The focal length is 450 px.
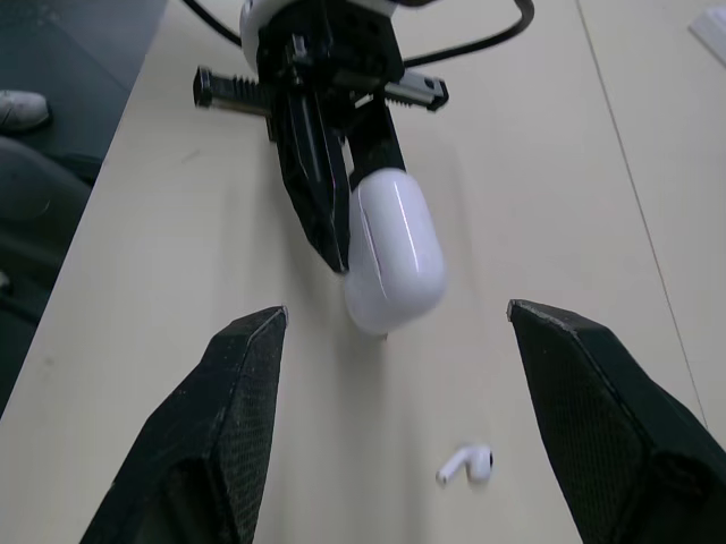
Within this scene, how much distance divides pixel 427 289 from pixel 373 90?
0.309 feet

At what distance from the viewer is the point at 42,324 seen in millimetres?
204

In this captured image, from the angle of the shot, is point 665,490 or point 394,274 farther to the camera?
point 394,274

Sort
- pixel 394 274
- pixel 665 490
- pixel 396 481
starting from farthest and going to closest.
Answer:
pixel 396 481 → pixel 394 274 → pixel 665 490

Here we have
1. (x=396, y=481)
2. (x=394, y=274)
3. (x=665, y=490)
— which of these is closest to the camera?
(x=665, y=490)

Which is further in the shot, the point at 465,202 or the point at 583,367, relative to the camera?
the point at 465,202

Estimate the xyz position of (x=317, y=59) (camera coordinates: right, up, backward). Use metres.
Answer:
(-0.017, 0.080, -0.165)

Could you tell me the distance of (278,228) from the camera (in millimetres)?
257

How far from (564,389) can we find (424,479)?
0.169 m

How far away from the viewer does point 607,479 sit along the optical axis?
6.5 cm

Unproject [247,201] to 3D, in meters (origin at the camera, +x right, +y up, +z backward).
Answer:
(-0.068, 0.042, -0.259)

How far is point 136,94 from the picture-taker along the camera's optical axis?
10.60 inches

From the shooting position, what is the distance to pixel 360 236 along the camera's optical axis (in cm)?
15.5

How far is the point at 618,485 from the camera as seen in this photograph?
62 mm

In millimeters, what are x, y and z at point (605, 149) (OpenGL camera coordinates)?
(217, 112, -392)

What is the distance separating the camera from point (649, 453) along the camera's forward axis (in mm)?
57

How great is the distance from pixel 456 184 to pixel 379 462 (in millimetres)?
193

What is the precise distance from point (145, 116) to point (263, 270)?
122 millimetres

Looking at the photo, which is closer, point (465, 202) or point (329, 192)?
point (329, 192)

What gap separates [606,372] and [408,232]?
0.290ft

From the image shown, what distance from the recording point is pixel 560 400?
0.256 feet

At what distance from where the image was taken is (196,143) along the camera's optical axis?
10.46 inches

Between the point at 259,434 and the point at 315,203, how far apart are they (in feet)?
0.322
